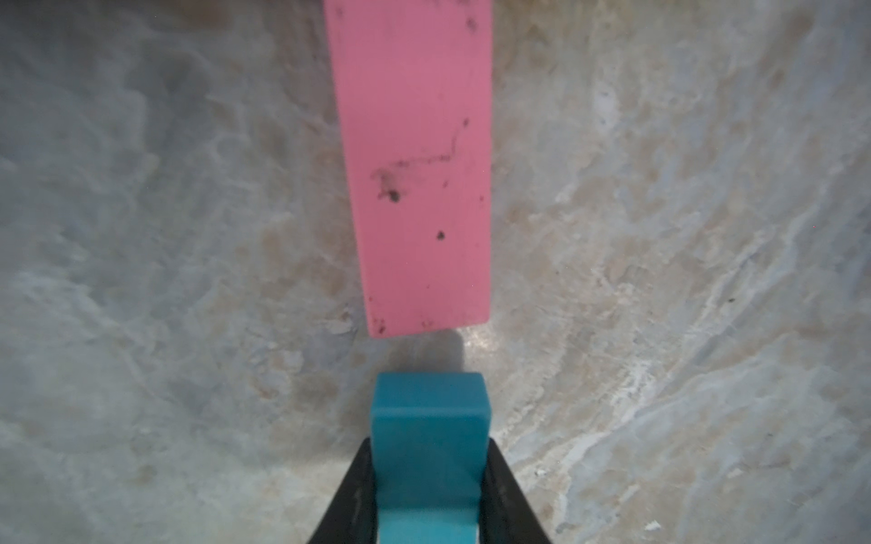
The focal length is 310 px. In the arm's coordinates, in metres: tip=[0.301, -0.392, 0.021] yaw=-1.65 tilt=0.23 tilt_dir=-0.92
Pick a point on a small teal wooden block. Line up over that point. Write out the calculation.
Small teal wooden block: at (427, 405)
Going straight down, the gripper lands at: (430, 448)
Offset right in the image ≈ -0.002 m
Offset up in the image ≈ 0.026 m
Image right, in the arm's axes = (cos(yaw), sin(yaw)) = (cos(-1.65), sin(-1.65)) = (-0.079, -0.997)
Image up, in the arm's axes = (-sin(yaw), cos(yaw)) = (0.997, -0.079)
Move = offset right · image right + offset up · image up = -0.002 · (-0.079, -0.997) + 0.026 · (0.997, -0.079) = (0.026, 0.000) m
Target = tip + move = (0.301, -0.392) + (0.026, 0.000) = (0.327, -0.392) m
Distance to move = √(0.026² + 0.000²) = 0.026 m
Lined up before moving (within 0.02 m)? 0.026 ≥ 0.02, so no
